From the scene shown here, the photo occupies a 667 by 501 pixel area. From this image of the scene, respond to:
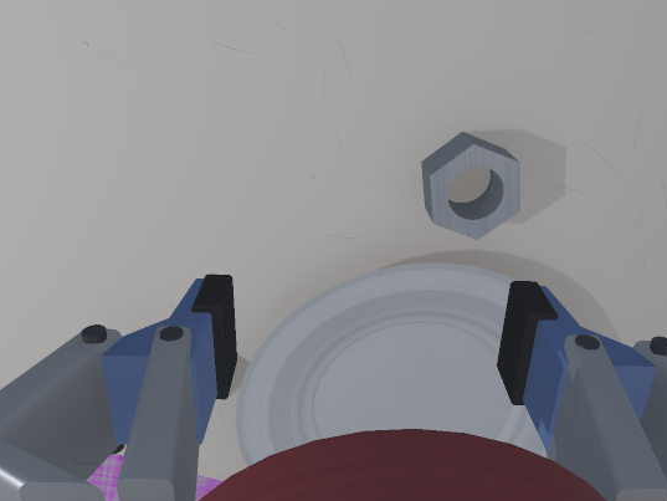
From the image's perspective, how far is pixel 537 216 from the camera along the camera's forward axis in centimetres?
28.7

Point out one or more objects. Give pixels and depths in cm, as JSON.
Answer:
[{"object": "nut", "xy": [485, 205], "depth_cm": 27.1}, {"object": "plate", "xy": [385, 362], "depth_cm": 31.5}]

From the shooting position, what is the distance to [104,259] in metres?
0.29

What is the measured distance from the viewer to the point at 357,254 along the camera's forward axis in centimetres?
29.1

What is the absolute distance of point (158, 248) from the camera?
28.5 centimetres

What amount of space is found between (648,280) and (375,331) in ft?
0.46

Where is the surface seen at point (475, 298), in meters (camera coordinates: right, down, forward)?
(0.069, 0.023, 0.291)

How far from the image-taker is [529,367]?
135mm

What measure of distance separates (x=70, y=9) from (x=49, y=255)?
11.2cm

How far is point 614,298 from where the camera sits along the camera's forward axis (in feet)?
1.01

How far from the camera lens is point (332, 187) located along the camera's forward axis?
0.904 feet

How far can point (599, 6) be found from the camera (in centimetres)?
24.7

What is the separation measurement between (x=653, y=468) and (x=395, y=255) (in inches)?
8.15

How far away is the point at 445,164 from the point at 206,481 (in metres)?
0.23

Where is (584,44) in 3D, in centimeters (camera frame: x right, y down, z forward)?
(10.6, -8.7, 25.3)
